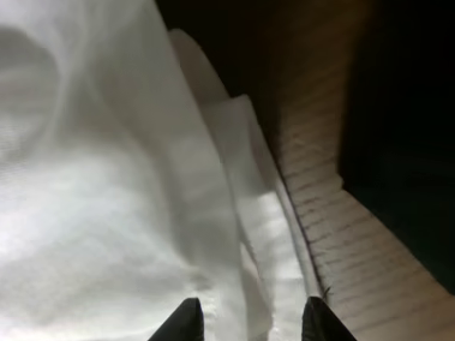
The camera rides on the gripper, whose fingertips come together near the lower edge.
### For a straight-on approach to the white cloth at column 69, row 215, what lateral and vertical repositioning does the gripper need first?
left 6 cm, then up 1 cm

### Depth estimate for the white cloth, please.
about 12 cm

